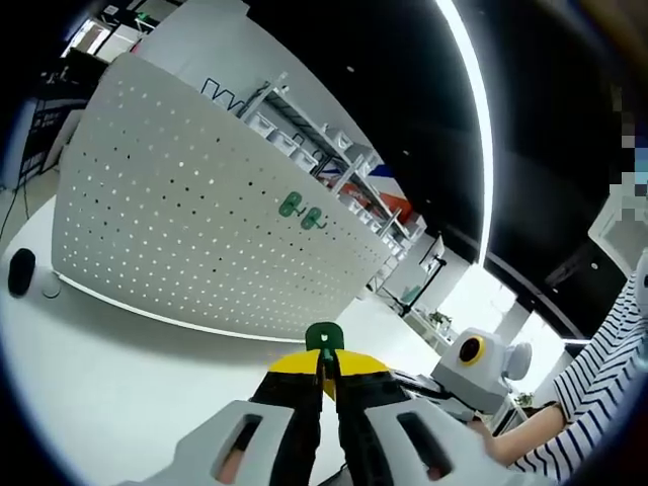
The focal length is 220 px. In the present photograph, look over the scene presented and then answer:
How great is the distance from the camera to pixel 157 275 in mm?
269

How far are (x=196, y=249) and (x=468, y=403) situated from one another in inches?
14.97

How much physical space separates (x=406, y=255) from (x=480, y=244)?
194.0cm

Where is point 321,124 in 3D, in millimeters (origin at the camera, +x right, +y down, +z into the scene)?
(-65, -1840, 2764)

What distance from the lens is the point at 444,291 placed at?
15.989 feet

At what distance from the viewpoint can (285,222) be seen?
1.155 feet

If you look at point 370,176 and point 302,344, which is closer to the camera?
point 302,344

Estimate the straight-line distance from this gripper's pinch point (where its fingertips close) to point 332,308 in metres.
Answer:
0.46

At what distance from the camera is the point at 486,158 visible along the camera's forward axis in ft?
5.29

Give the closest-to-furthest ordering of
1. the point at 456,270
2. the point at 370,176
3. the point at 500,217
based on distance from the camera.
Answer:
1. the point at 500,217
2. the point at 370,176
3. the point at 456,270

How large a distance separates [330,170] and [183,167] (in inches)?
129.20

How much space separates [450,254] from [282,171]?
5.98 m

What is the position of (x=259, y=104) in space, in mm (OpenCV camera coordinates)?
(-814, -1782, 2113)

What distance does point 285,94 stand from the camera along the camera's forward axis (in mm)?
1776

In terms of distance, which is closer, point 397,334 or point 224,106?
point 397,334

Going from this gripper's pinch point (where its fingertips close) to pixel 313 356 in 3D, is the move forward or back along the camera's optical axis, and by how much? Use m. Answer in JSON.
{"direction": "back", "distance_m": 0.027}

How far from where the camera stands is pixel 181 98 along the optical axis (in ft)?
0.55

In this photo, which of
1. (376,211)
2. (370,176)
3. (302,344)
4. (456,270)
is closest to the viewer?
(302,344)

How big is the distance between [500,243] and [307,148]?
4083 millimetres

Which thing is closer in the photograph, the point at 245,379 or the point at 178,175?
the point at 178,175

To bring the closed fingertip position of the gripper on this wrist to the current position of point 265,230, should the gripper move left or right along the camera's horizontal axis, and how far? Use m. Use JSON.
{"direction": "left", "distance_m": 0.096}

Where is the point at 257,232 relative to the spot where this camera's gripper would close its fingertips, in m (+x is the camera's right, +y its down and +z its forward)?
(-0.108, -0.078, 0.210)

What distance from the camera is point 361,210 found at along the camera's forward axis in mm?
3381

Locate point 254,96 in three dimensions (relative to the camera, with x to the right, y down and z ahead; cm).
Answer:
(-82.8, -177.8, 193.1)

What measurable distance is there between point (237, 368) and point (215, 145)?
0.39 metres

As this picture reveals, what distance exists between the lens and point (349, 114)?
2923 millimetres

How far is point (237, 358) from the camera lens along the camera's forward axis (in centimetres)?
37.7
